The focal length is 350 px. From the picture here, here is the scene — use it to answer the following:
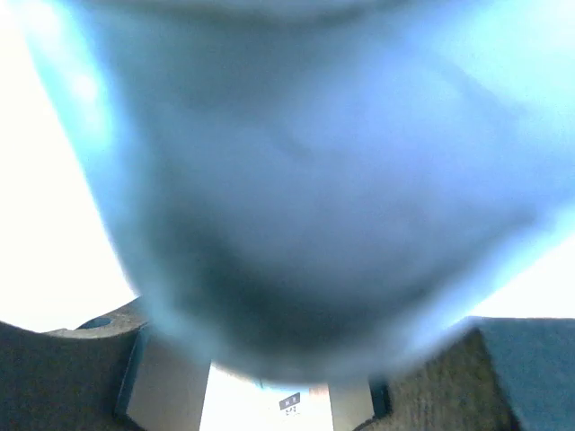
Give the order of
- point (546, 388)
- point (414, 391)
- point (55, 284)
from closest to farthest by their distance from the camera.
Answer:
point (546, 388)
point (414, 391)
point (55, 284)

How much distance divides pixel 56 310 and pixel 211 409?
0.129 metres

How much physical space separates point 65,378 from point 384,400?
0.051m

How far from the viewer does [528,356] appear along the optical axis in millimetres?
32

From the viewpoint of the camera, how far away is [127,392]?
6.0cm

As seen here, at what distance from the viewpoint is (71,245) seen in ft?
0.802

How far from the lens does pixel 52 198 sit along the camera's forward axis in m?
0.245

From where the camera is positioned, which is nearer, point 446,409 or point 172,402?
point 446,409

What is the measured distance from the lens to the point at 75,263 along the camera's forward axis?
24.4cm

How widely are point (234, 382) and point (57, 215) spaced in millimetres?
172

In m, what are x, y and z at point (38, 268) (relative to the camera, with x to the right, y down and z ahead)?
(-0.172, 0.038, 0.241)

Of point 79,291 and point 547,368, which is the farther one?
point 79,291

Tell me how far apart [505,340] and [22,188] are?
296 millimetres

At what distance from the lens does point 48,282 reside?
0.791 ft

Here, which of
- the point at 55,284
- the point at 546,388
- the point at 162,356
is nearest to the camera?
the point at 546,388

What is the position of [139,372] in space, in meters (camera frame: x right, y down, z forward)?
(-0.026, 0.029, 0.063)

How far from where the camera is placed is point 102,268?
9.68 inches

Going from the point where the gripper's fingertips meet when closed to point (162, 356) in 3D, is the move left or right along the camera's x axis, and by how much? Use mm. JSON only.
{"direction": "left", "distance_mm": 20}

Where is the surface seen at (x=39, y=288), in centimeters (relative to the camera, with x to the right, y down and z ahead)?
(-17.0, 5.2, 24.0)

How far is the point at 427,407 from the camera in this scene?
47 millimetres

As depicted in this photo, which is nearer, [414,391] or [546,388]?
[546,388]

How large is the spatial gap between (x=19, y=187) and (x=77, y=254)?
6.3 centimetres

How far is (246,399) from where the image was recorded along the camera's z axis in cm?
25.0

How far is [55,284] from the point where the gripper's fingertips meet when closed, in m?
0.182

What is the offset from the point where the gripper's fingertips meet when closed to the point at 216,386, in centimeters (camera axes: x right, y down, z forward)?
(-4.3, 10.4, 9.9)

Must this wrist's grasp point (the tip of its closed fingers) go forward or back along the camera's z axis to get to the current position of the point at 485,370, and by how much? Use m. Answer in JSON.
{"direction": "back", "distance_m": 0.115}

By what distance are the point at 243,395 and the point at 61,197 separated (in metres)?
0.192
